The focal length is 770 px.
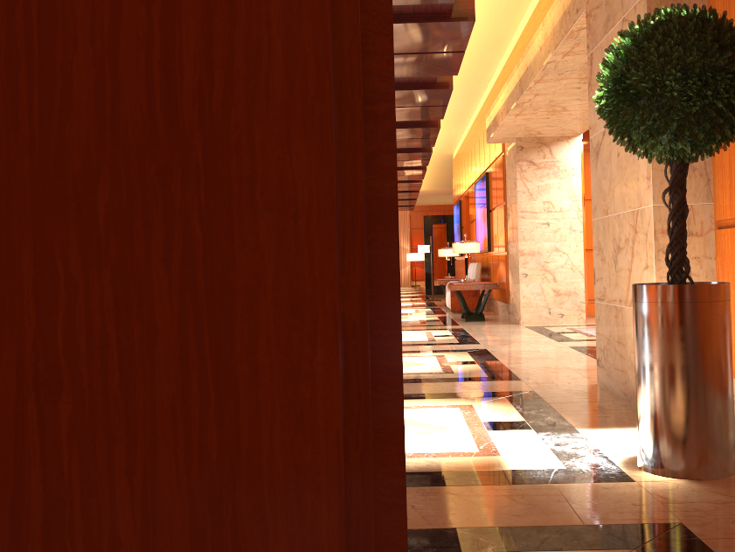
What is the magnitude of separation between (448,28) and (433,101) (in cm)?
341

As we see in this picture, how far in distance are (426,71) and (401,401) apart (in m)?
9.23

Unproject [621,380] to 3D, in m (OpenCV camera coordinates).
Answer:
(1.65, 0.68, 5.02)

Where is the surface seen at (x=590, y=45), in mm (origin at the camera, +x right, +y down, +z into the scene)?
(1604, -1661, 5513)

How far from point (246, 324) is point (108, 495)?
161 mm

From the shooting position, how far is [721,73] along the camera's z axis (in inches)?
117

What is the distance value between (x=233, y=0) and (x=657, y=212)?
13.5 feet

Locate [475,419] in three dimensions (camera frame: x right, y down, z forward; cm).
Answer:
(62, 82, 447)

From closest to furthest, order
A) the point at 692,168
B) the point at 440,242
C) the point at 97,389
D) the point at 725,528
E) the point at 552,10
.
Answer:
the point at 97,389 → the point at 725,528 → the point at 692,168 → the point at 552,10 → the point at 440,242

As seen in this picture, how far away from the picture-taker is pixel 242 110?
57 centimetres

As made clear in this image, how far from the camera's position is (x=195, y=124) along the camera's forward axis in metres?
0.57

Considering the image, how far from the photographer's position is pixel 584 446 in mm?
3728

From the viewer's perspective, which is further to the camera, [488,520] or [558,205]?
[558,205]

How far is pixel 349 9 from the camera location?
1.92ft

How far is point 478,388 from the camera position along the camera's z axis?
18.3 ft

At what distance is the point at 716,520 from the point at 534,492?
662 mm

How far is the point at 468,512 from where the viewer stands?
280 cm

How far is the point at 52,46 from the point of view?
0.57m

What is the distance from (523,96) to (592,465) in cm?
589

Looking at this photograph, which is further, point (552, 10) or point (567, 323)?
point (567, 323)

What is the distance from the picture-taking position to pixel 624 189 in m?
4.81

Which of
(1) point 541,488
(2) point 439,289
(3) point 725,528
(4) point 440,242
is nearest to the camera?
(3) point 725,528

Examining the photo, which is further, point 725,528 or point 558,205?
point 558,205
